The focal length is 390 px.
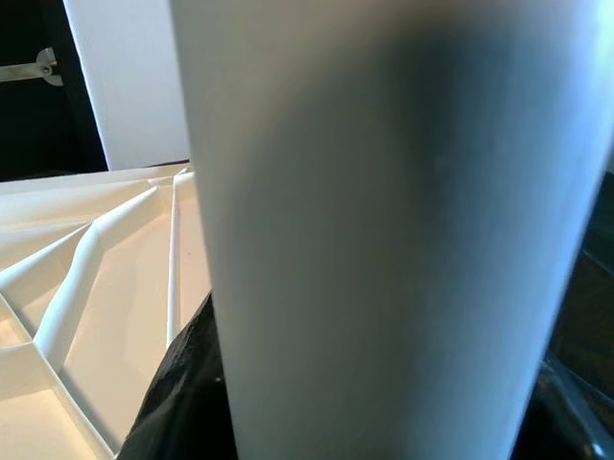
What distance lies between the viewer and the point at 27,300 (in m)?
0.26

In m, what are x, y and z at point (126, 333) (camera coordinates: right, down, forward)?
(-0.108, 0.065, 0.229)

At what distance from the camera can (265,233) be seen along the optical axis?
0.176 feet

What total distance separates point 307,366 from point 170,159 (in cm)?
52.3

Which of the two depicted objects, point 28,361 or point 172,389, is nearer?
point 172,389

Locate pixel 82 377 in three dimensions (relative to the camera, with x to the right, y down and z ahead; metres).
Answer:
(-0.116, 0.078, 0.197)

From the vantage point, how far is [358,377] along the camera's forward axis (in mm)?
55

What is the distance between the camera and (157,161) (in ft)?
1.74

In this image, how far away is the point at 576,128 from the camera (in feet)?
0.22

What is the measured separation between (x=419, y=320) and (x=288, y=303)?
0.02 m

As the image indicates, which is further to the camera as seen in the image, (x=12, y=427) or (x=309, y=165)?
(x=12, y=427)

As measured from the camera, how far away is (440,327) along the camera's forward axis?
5.2 centimetres

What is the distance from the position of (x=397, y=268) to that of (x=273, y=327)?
0.02 meters

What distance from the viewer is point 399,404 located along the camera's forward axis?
56 millimetres

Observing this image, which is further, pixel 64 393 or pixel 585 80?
pixel 64 393

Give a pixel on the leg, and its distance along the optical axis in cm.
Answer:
[403, 220], 4.7 cm

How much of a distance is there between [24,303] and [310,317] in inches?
11.32

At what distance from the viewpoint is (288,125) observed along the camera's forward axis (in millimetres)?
48
